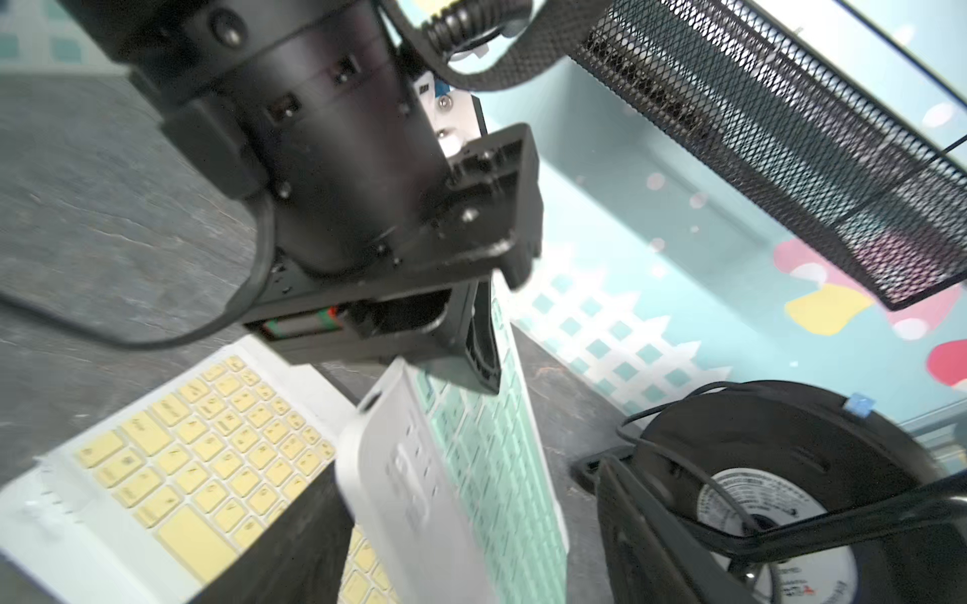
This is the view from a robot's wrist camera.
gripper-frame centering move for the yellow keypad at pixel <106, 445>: 0.243 meters to the left and 0.094 meters down.
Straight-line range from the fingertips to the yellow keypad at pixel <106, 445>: 0.276 meters.
